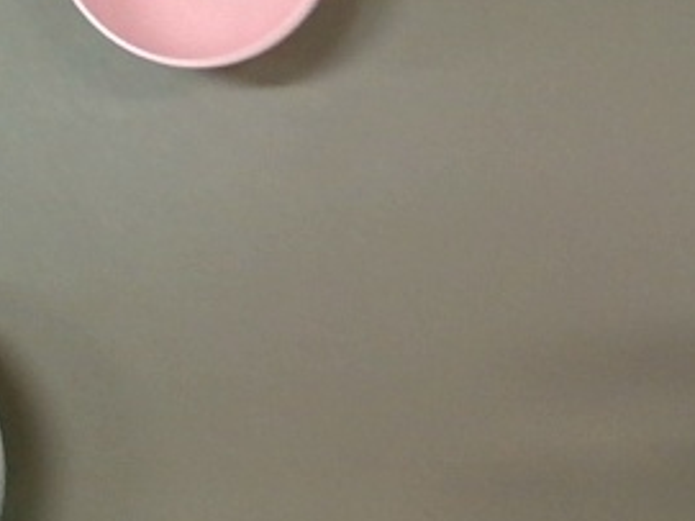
Input: what is distance of point (70, 29) to the camera
Report lengths in cm. No need to be exact. Just the number.
Output: 54
Input: camera to point (419, 458) distance pls
Report lengths in cm. No need to be exact. Just the number.
Output: 54
Input: If I drew a straight line from point (226, 355) to point (411, 468), how long would it be, in cm? No need to be exact. Just the number.
Output: 12
Input: Estimate the distance between the camera and point (547, 486). Report lengths in cm. No need to be exact. Just the number.
Output: 53
Input: How much distance separates the camera from point (411, 468), in cm? No need to be exact. Just the number.
Output: 54
Input: Need depth of point (226, 355) from the camera. Report lengths in cm. No need to be exact. Just the number.
Output: 54
Input: Distance of point (419, 458) relative to point (616, 409), in cm? No need to be exact. Just the number.
Output: 11
Input: Using depth, how far is point (70, 29) from point (160, 286), in cm? No need to be exact. Just the number.
Output: 14
